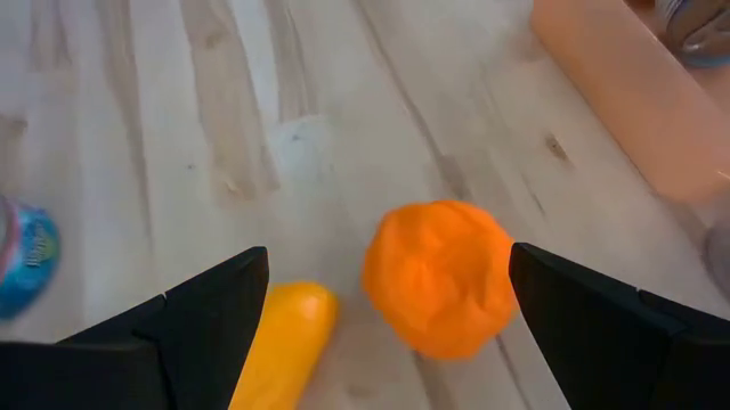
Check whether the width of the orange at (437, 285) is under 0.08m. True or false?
true
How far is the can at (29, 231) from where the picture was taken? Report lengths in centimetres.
21.9
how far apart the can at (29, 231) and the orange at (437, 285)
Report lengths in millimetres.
240
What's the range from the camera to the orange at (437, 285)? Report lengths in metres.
0.155
